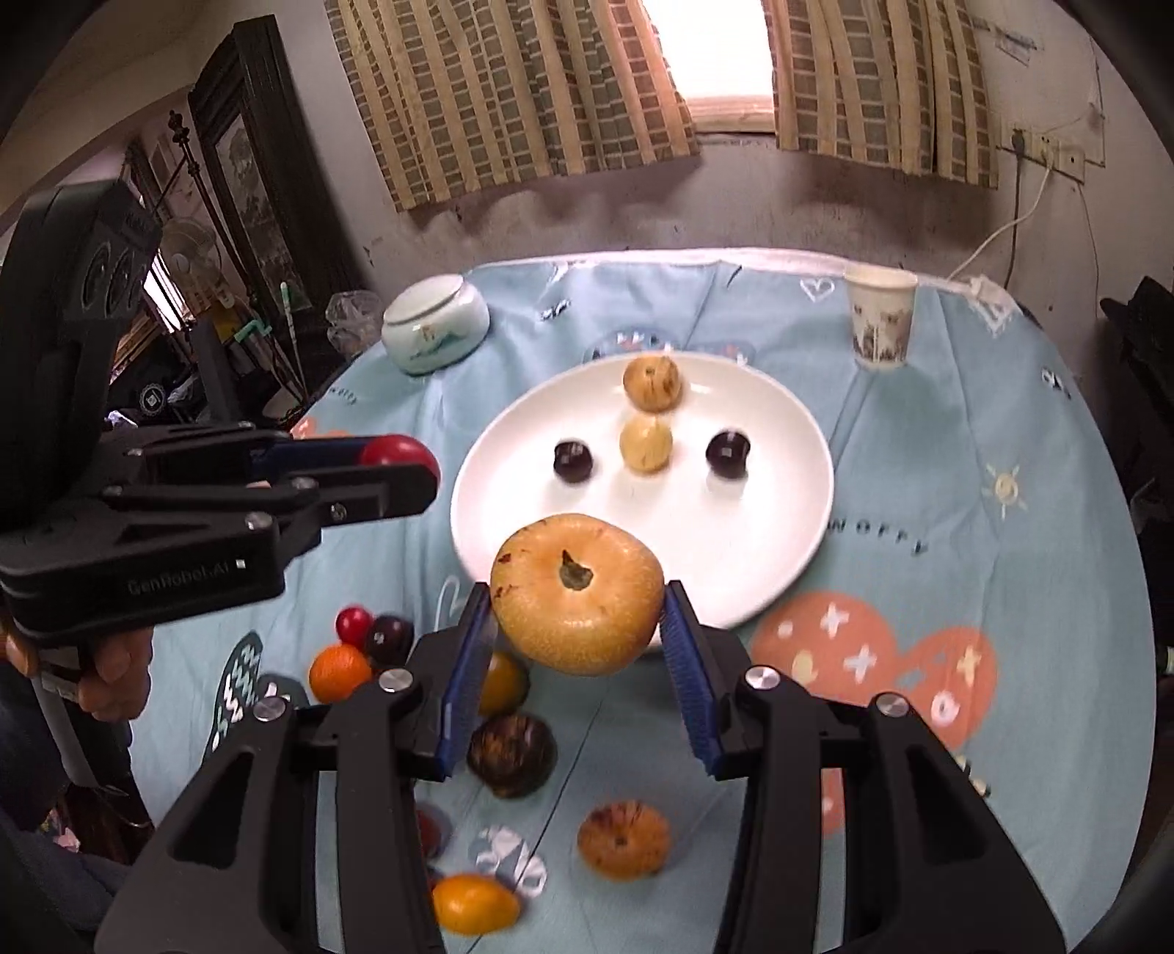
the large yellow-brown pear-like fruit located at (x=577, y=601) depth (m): 0.103
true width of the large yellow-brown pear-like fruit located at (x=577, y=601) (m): 0.044
